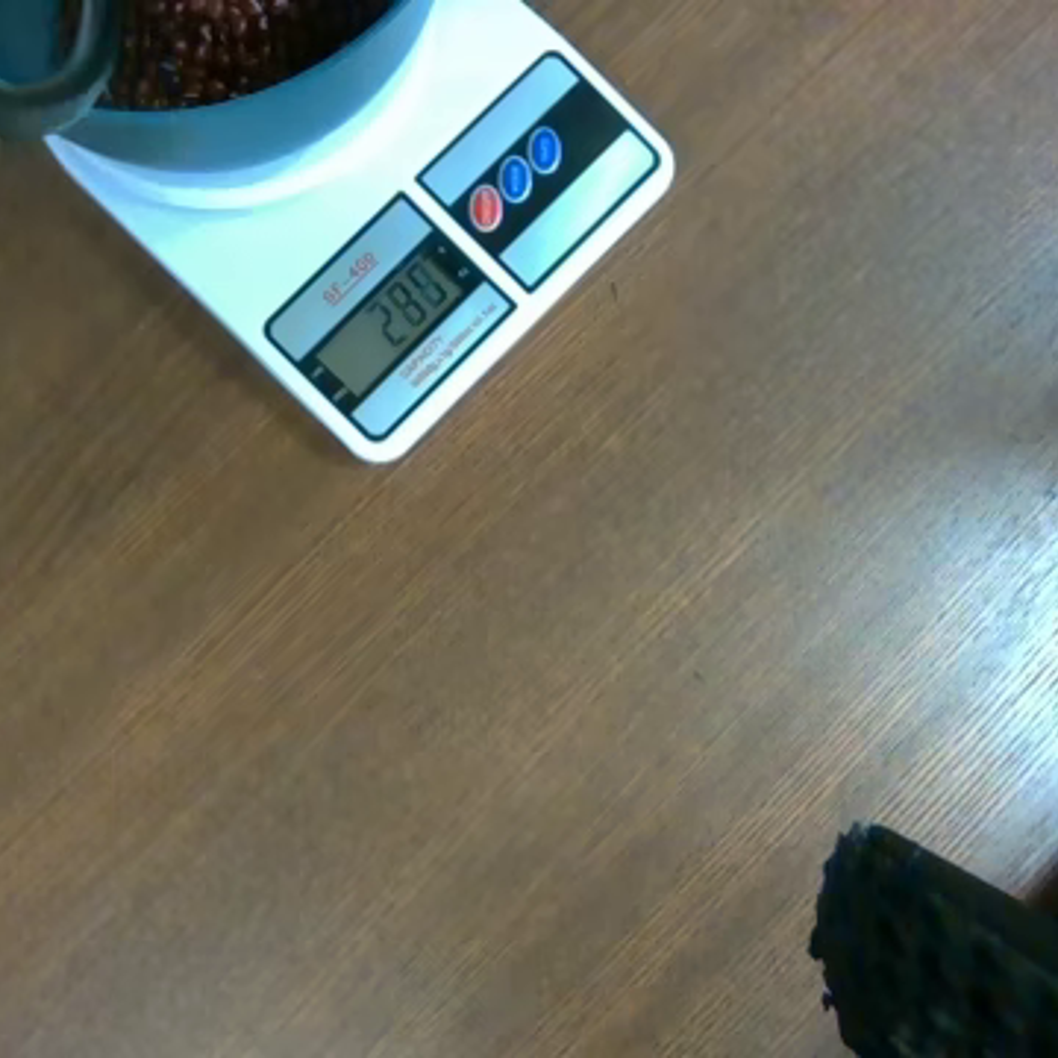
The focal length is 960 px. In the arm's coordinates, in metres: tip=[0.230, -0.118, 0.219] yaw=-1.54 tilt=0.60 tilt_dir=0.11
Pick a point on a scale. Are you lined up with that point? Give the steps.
Scale: pixel (383, 251)
Spot straight below the gripper: (428, 727)
Gap right in the image ≈ -0.016 m
Gap up in the image ≈ 0.160 m
Image right, in the arm's axes = (cos(yaw), sin(yaw)) = (cos(-1.54), sin(-1.54)) = (0.031, -1.000)
Image up, in the arm's axes = (-sin(yaw), cos(yaw)) = (1.000, 0.031)
Move = gap right · image right + gap up · image up = -0.016 · (0.031, -1.000) + 0.160 · (1.000, 0.031) = (0.160, 0.021) m
Goal = tip + move = (0.230, -0.118) + (0.160, 0.021) = (0.390, -0.097) m
Length of the move = √(0.160² + 0.021²) = 0.161 m
Lined up (within 0.02 m)? 0.161 ≥ 0.02, so no
